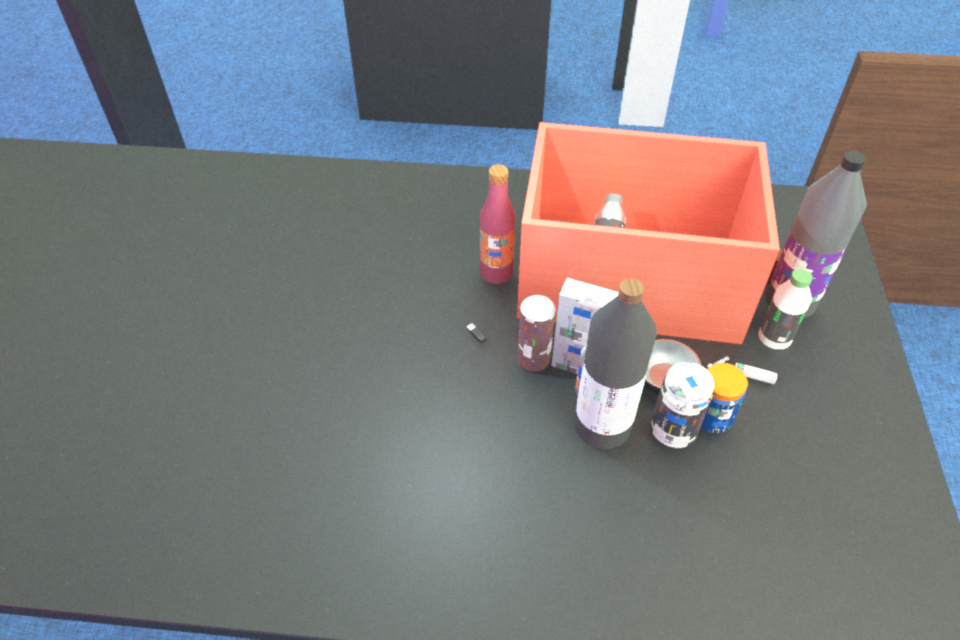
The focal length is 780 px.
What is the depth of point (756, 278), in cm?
119.6
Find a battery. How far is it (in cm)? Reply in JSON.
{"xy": [757, 373], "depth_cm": 125.3}
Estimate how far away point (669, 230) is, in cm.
147.5
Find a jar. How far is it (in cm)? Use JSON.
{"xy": [724, 397], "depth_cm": 112.9}
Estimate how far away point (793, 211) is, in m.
1.53
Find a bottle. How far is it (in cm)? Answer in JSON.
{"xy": [823, 228], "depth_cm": 119.8}
